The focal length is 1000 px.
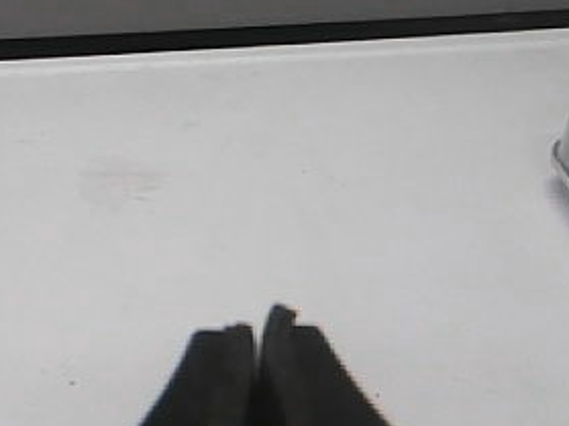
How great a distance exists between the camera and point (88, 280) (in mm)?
400

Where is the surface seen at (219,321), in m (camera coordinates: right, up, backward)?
(-0.025, -0.041, -0.384)

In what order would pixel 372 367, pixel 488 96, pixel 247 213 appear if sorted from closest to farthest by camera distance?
1. pixel 372 367
2. pixel 247 213
3. pixel 488 96

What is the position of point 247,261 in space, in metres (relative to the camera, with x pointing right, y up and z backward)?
(-0.015, -0.020, -0.412)

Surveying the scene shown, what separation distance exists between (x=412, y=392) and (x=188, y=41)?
0.289m

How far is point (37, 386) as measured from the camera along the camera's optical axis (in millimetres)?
352

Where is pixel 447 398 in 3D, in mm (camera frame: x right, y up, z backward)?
(57, -64, -355)

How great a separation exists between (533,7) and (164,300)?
0.329 m

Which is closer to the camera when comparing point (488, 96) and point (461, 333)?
point (461, 333)

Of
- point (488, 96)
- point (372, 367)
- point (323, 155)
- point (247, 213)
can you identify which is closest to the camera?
point (372, 367)

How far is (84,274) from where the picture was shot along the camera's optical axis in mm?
402

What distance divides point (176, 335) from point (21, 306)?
0.203 ft

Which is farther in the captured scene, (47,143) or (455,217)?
(47,143)

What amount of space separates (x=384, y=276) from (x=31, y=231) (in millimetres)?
150

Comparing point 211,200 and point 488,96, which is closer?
point 211,200

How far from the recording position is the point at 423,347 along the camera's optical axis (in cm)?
37.6

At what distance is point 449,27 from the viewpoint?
1.971 ft

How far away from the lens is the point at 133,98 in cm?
51.9

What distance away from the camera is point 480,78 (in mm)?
549

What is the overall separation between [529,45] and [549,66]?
0.087 ft

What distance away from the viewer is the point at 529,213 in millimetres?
448

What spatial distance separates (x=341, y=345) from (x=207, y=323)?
0.170 feet

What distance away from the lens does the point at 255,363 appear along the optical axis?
12.5cm
